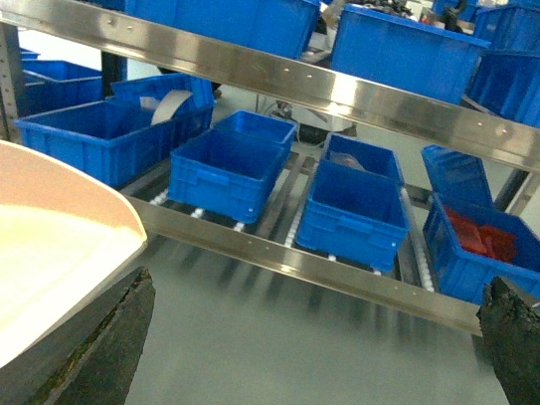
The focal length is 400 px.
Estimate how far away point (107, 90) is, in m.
1.991
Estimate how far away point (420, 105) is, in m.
0.918
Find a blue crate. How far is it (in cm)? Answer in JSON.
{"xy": [426, 60], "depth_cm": 92.8}
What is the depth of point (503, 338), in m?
0.089
